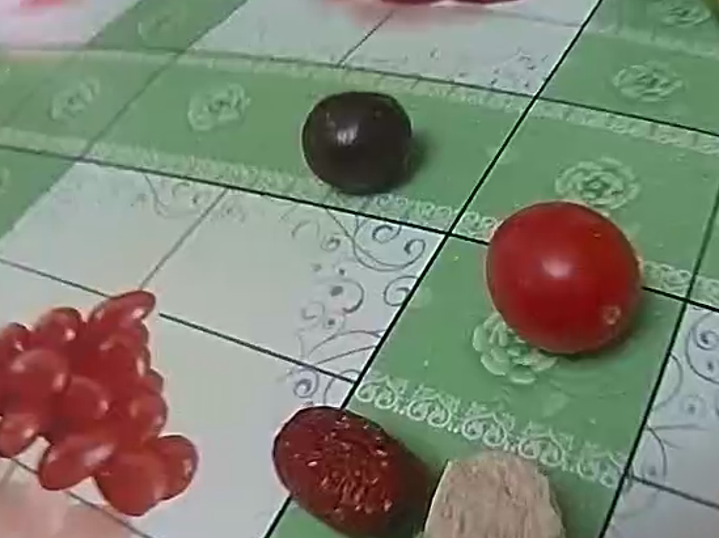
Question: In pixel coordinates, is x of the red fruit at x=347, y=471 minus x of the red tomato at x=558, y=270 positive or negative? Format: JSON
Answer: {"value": "negative"}

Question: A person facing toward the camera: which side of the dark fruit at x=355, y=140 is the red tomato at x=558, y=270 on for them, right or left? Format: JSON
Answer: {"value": "left"}

